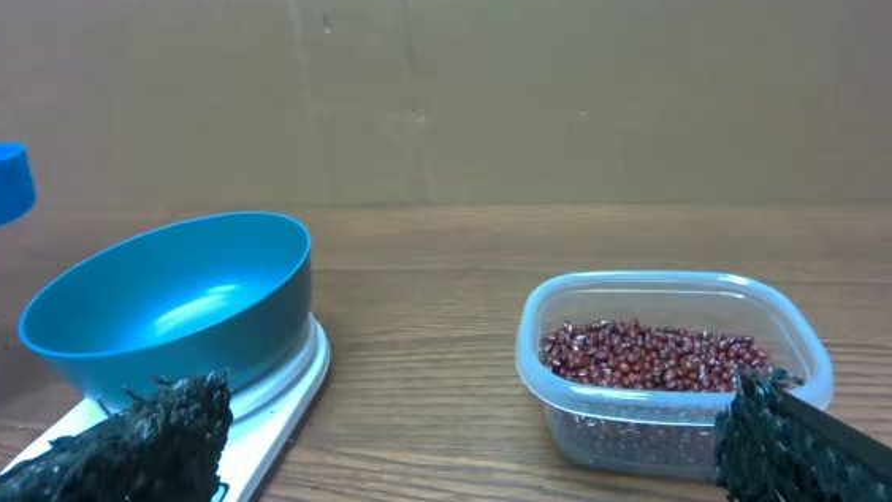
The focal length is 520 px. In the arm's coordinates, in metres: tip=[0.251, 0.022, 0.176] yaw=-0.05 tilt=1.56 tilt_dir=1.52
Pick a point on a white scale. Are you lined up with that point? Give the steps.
White scale: pixel (271, 404)
Where the gripper would land if lowered vertically: below the image
Offset right in the image ≈ -0.149 m
Offset up in the image ≈ 0.172 m
Image right, in the arm's axes = (cos(yaw), sin(yaw)) = (cos(-0.05), sin(-0.05)) = (0.999, -0.050)
Image up, in the arm's axes = (-sin(yaw), cos(yaw)) = (0.050, 0.999)
Move = offset right · image right + offset up · image up = -0.149 · (0.999, -0.050) + 0.172 · (0.050, 0.999) = (-0.140, 0.179) m
Goal = tip + move = (0.251, 0.022) + (-0.140, 0.179) = (0.111, 0.201) m
Distance to move = √((-0.140)² + 0.179²) = 0.227 m
Lined up (within 0.02 m)? 0.227 ≥ 0.02, so no
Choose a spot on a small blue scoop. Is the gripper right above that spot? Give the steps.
Small blue scoop: pixel (7, 182)
Where the gripper would land if lowered vertically: below the image
Offset right in the image ≈ -0.328 m
Offset up in the image ≈ 0.249 m
Image right, in the arm's axes = (cos(yaw), sin(yaw)) = (cos(-0.05), sin(-0.05)) = (0.999, -0.050)
Image up, in the arm's axes = (-sin(yaw), cos(yaw)) = (0.050, 0.999)
Move = offset right · image right + offset up · image up = -0.328 · (0.999, -0.050) + 0.249 · (0.050, 0.999) = (-0.315, 0.265) m
Goal = tip + move = (0.251, 0.022) + (-0.315, 0.265) = (-0.064, 0.287) m
Distance to move = √((-0.315)² + 0.265²) = 0.412 m
Lined up (within 0.02 m)? 0.412 ≥ 0.02, so no
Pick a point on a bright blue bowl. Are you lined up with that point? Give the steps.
Bright blue bowl: pixel (182, 304)
Where the gripper would land if lowered vertically: below the image
Offset right in the image ≈ -0.245 m
Offset up in the image ≈ 0.255 m
Image right, in the arm's axes = (cos(yaw), sin(yaw)) = (cos(-0.05), sin(-0.05)) = (0.999, -0.050)
Image up, in the arm's axes = (-sin(yaw), cos(yaw)) = (0.050, 0.999)
Move = offset right · image right + offset up · image up = -0.245 · (0.999, -0.050) + 0.255 · (0.050, 0.999) = (-0.232, 0.267) m
Goal = tip + move = (0.251, 0.022) + (-0.232, 0.267) = (0.019, 0.289) m
Distance to move = √((-0.232)² + 0.267²) = 0.354 m
Lined up (within 0.02 m)? 0.354 ≥ 0.02, so no
